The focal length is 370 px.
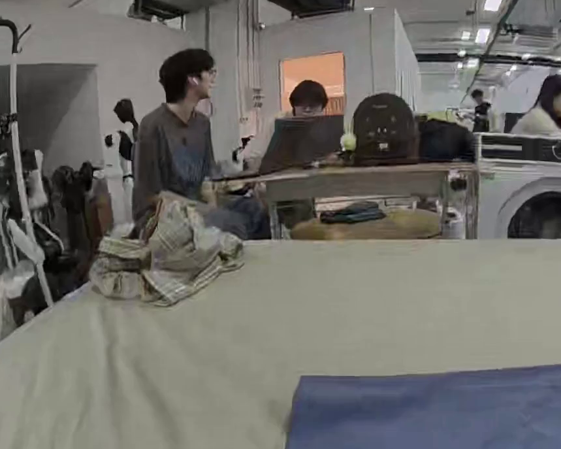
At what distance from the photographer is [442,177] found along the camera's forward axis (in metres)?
1.251

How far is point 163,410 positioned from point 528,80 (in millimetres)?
8188

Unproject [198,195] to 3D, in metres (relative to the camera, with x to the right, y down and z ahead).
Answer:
(-0.369, -0.137, 1.692)

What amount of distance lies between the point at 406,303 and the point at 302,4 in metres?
6.096

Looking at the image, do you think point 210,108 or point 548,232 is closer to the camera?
point 548,232

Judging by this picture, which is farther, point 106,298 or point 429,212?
point 429,212

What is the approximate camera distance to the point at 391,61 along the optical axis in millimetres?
5686

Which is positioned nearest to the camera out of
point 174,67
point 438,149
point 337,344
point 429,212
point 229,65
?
point 337,344

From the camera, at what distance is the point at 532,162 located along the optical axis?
1068 mm

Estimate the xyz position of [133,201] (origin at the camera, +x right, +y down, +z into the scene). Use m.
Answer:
(-0.683, -0.126, 1.694)

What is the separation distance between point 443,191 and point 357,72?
16.882ft

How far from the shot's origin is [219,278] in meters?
0.797

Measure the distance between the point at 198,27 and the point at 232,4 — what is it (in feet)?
2.120

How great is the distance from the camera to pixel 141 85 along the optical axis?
16.817 ft

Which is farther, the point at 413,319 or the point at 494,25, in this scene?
the point at 494,25

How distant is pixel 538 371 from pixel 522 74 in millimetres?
7999

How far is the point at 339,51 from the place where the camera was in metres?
5.883

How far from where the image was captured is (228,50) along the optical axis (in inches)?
231.70

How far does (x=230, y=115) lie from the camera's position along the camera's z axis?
6051 millimetres

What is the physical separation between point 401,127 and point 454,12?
6761mm

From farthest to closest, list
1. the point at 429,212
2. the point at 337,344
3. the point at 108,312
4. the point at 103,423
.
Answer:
the point at 429,212 > the point at 108,312 > the point at 337,344 > the point at 103,423

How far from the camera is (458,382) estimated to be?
0.322m

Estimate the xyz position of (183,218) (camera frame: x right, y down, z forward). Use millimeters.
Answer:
(-206, -18, 798)
